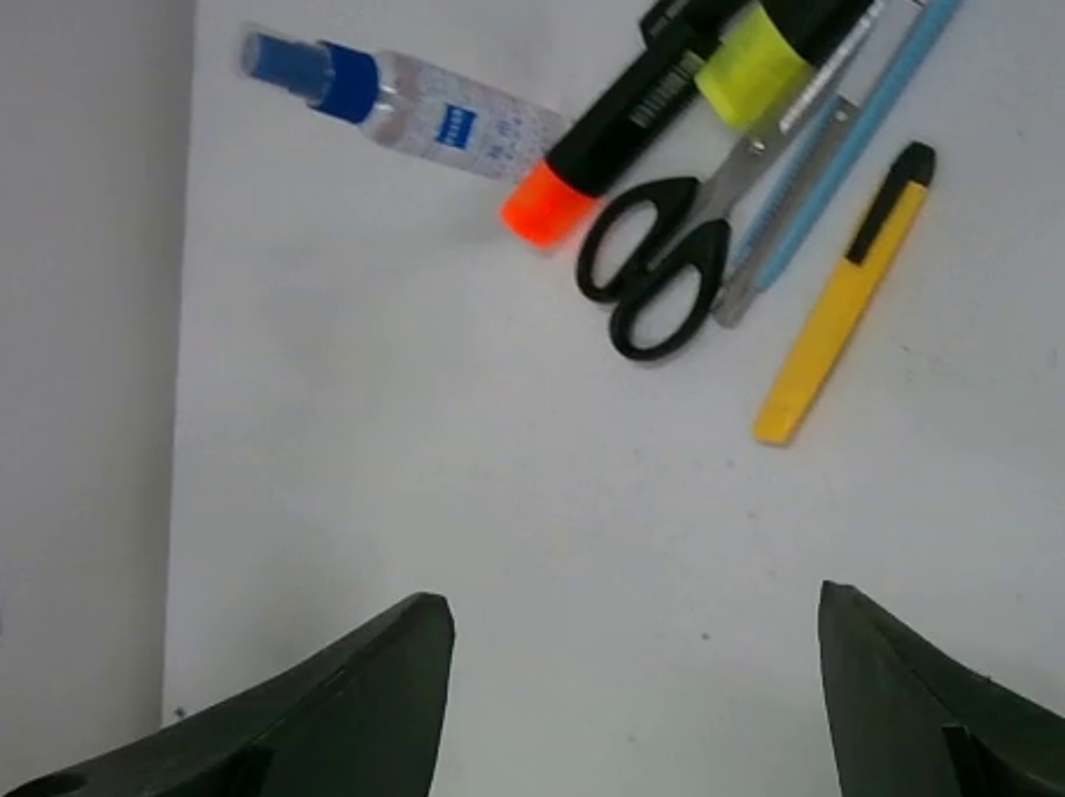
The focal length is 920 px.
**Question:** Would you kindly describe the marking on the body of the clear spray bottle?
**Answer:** It has a small blue rectangular label surrounded by fine printed marks.

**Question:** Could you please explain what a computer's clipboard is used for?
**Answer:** It temporarily holds copied or cut content so that it can be pasted elsewhere.

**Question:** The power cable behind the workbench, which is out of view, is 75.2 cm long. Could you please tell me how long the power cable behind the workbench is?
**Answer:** 75.2 cm

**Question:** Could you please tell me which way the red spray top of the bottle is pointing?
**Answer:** The spray top is blue, not red; it points left.

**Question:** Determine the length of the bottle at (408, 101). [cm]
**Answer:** 11.2

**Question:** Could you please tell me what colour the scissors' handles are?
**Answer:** The scissors' handles are black.

